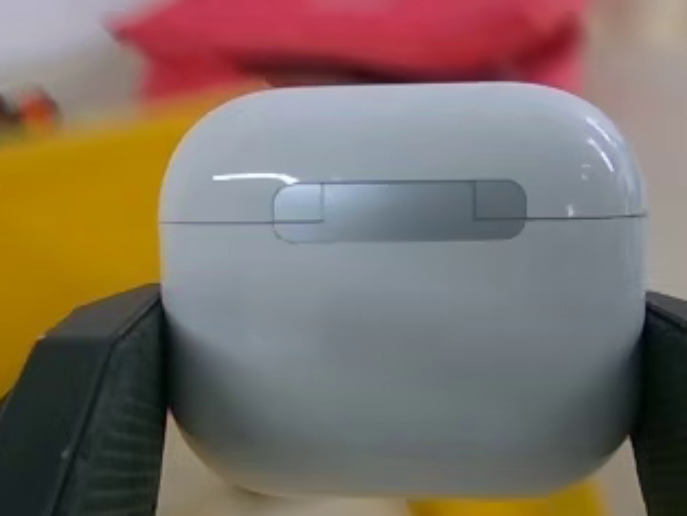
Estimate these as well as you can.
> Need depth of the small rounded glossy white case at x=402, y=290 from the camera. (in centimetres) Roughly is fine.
9 centimetres
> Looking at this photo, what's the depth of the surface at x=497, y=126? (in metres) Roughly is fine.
0.09 metres
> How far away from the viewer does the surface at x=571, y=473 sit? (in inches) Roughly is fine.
4 inches
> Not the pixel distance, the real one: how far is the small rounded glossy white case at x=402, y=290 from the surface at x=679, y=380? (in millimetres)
29 millimetres
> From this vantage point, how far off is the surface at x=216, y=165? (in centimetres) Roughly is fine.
9 centimetres
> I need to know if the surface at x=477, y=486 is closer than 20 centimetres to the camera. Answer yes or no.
yes
